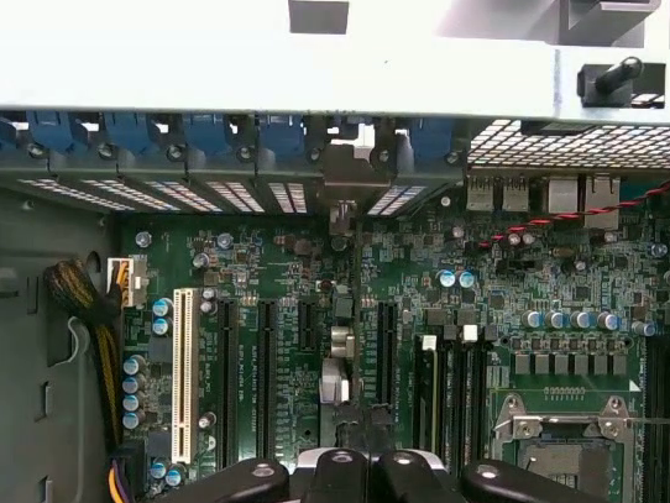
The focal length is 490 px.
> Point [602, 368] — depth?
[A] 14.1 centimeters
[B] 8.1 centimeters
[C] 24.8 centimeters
C
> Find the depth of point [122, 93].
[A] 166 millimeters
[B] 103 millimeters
B
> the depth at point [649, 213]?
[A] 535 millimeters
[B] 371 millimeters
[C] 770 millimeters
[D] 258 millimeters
D
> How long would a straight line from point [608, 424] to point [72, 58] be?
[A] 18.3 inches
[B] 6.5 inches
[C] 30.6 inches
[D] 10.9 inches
D
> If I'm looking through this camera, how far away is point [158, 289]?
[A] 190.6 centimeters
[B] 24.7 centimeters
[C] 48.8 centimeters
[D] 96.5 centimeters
B
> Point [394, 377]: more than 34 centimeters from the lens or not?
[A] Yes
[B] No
B
